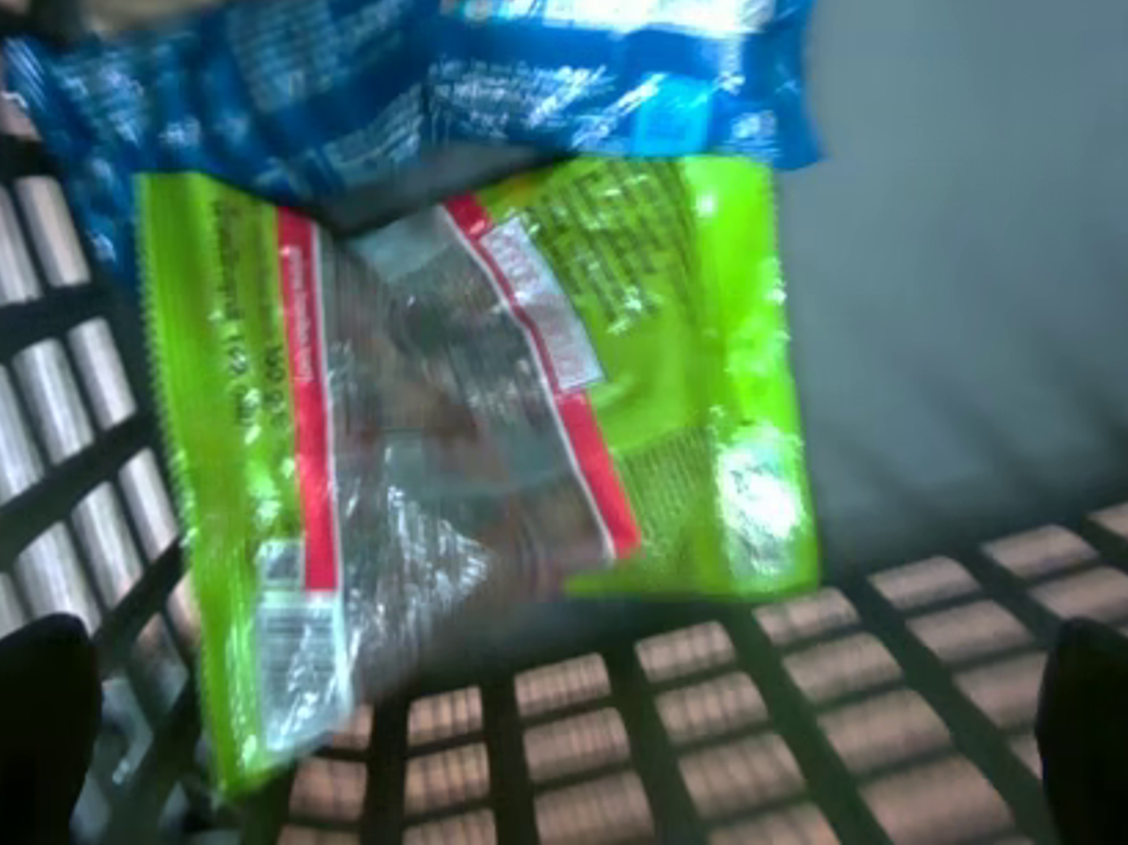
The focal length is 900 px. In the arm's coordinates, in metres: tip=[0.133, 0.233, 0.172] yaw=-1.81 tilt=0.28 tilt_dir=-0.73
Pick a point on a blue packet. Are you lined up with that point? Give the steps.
Blue packet: at (471, 89)
Where the gripper would land: (479, 383)
Offset right in the image ≈ -0.001 m
Offset up in the image ≈ 0.071 m
Image right, in the arm's axes = (cos(yaw), sin(yaw)) = (cos(-1.81), sin(-1.81)) = (-0.237, -0.972)
Image up, in the arm's axes = (-sin(yaw), cos(yaw)) = (0.972, -0.237)
Move = offset right * image right + offset up * image up = -0.001 * (-0.237, -0.972) + 0.071 * (0.972, -0.237) = (0.069, -0.016) m
New position = tip + move = (0.133, 0.233) + (0.069, -0.016) = (0.202, 0.217) m
Distance to move = sqrt(0.069^2 + (-0.016)^2) = 0.071 m
Lined up (within 0.02 m)? 0.071 >= 0.02, so no
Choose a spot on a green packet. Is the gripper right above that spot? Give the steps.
Green packet: at (496, 450)
Where the gripper would land: (479, 383)
Offset right in the image ≈ 0.005 m
Offset up in the image ≈ -0.015 m
Image right, in the arm's axes = (cos(yaw), sin(yaw)) = (cos(-1.81), sin(-1.81)) = (-0.237, -0.972)
Image up, in the arm's axes = (-sin(yaw), cos(yaw)) = (0.972, -0.237)
Move = offset right * image right + offset up * image up = 0.005 * (-0.237, -0.972) + (-0.015) * (0.972, -0.237) = (-0.016, -0.001) m
New position = tip + move = (0.133, 0.233) + (-0.016, -0.001) = (0.117, 0.232) m
Distance to move = sqrt((-0.016)^2 + (-0.001)^2) = 0.016 m
Lined up (within 0.02 m)? 0.016 < 0.02, so yes
